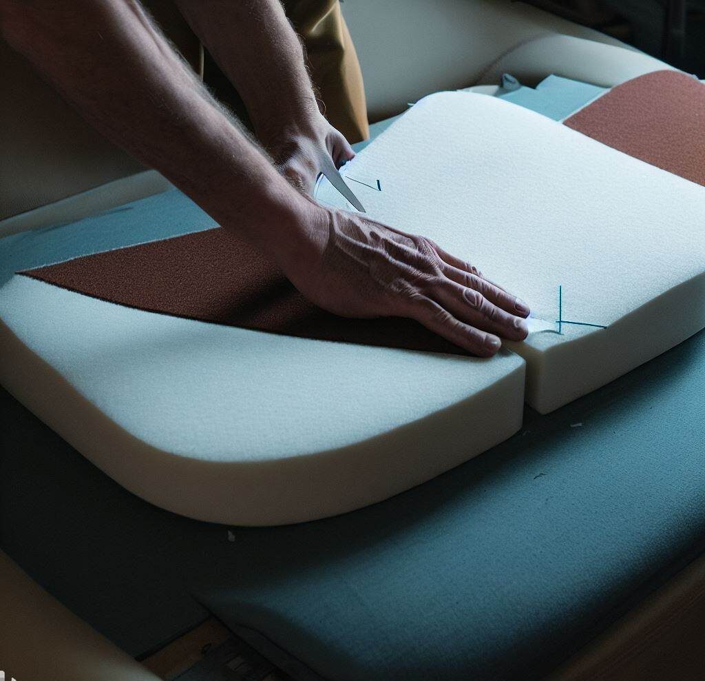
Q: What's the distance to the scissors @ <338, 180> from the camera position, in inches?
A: About 45.7 in.
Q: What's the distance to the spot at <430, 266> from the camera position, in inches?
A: About 39.8 in.
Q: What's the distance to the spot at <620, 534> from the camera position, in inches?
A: About 36.1 in.
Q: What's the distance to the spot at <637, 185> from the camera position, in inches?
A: About 45.4 in.
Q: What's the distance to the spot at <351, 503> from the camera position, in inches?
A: About 36.5 in.
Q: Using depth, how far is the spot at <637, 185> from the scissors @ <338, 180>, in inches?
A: It's about 10.0 in.
